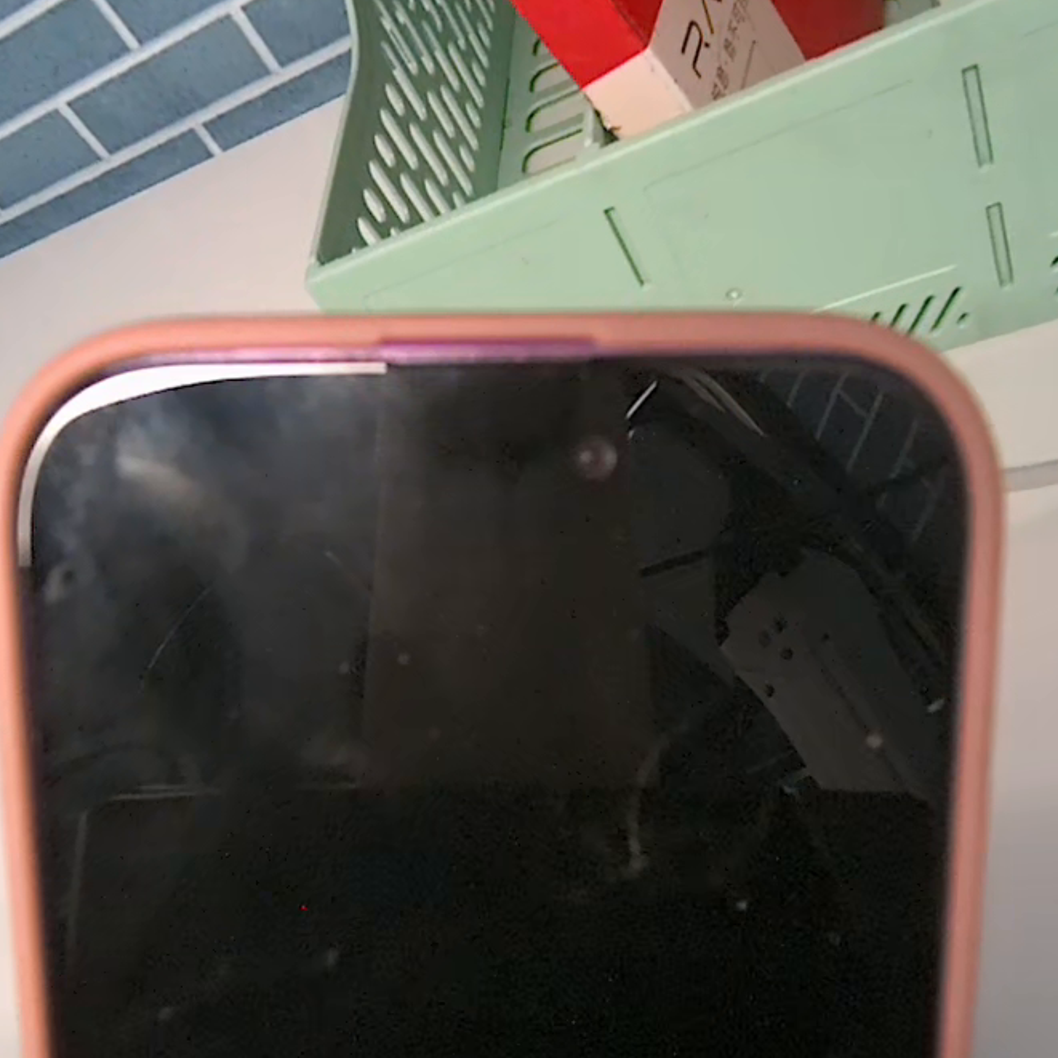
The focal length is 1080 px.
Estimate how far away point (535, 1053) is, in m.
0.08
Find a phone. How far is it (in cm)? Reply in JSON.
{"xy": [500, 629], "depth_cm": 7.7}
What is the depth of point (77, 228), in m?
0.61
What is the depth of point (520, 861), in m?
0.08
